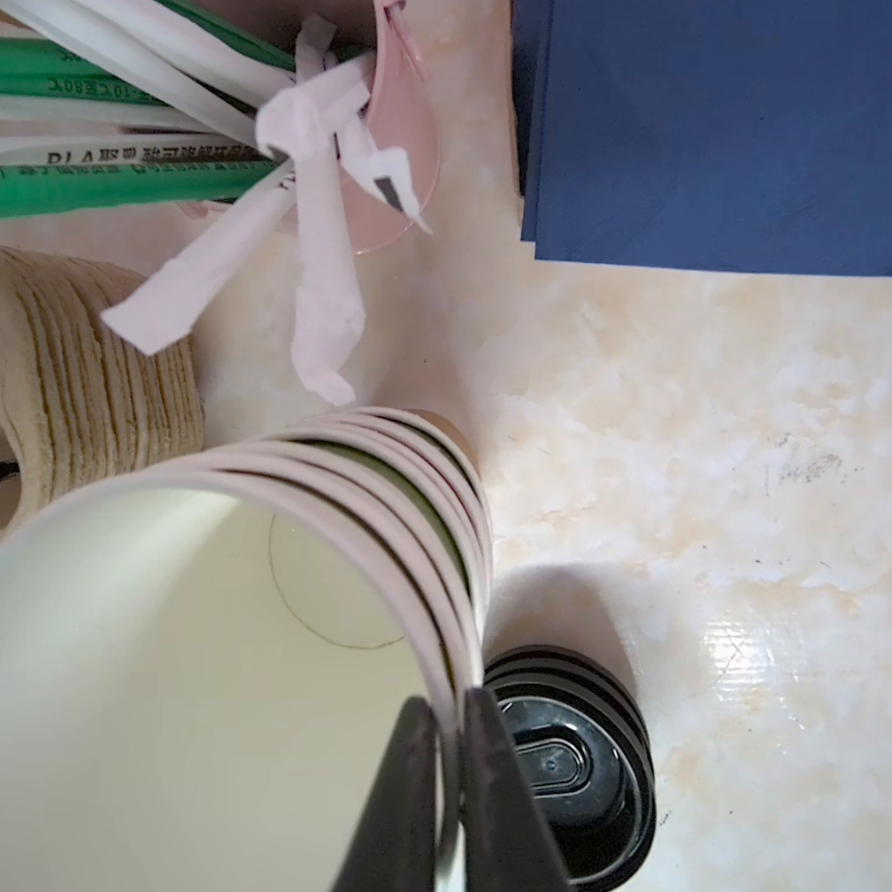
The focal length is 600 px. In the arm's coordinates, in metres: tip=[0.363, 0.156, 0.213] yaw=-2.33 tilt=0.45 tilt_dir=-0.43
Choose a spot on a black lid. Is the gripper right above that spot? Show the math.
Black lid: pixel (566, 706)
Going straight down, the gripper lands at: (516, 483)
Offset right in the image ≈ 0.025 m
Offset up in the image ≈ -0.081 m
Image right, in the arm's axes = (cos(yaw), sin(yaw)) = (cos(-2.33), sin(-2.33)) = (-0.688, -0.725)
Image up, in the arm's axes = (-sin(yaw), cos(yaw)) = (0.725, -0.688)
Move = offset right × image right + offset up × image up = 0.025 × (-0.688, -0.725) + (-0.081) × (0.725, -0.688) = (-0.076, 0.038) m
New position = tip + move = (0.363, 0.156) + (-0.076, 0.038) = (0.287, 0.194) m
Distance to move = √((-0.076)² + 0.038²) = 0.085 m
Lined up (within 0.02 m)? 0.085 ≥ 0.02, so no
